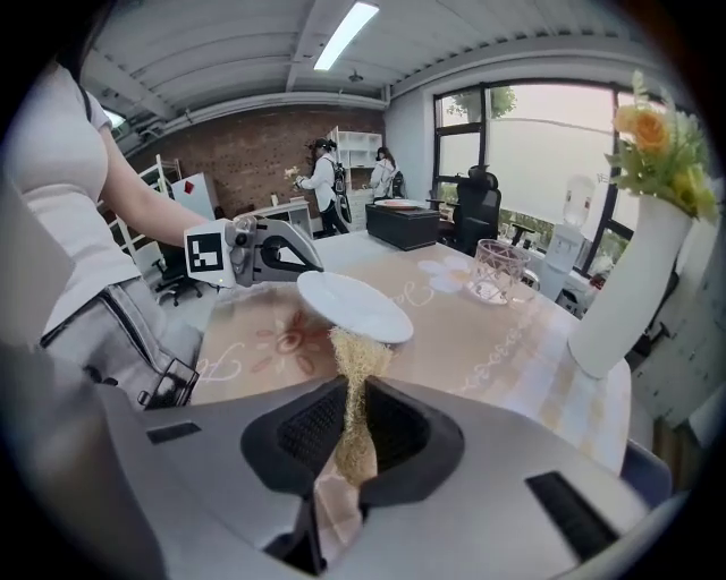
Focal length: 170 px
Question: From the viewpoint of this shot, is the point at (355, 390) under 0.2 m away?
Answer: yes

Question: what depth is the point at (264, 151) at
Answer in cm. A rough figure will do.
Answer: ~213 cm

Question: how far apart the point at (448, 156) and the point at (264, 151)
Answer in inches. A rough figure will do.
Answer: ~118 in

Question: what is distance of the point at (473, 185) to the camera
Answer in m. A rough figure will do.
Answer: ~1.35 m

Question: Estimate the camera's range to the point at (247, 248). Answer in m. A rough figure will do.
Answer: ~0.22 m

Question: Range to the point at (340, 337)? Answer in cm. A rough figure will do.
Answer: ~13 cm

